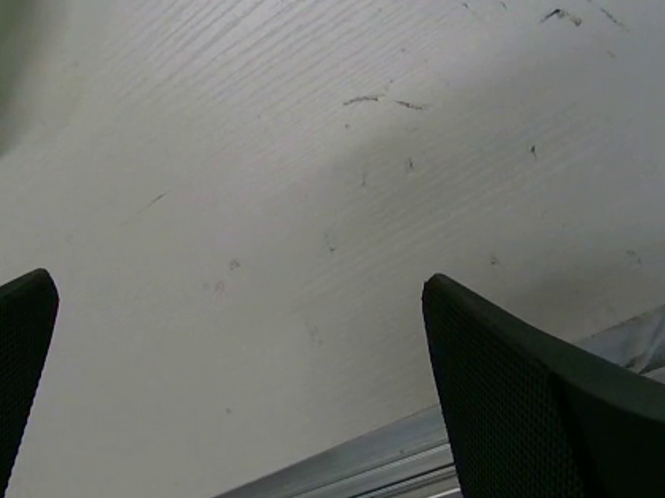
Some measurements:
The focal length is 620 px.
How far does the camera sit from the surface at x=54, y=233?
around 32.6 cm

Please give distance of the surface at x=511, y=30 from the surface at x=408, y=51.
around 4.2 cm

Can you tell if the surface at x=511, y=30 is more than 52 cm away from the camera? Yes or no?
no

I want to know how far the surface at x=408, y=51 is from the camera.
around 26.7 cm

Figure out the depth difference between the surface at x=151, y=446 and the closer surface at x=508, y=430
around 24.6 cm

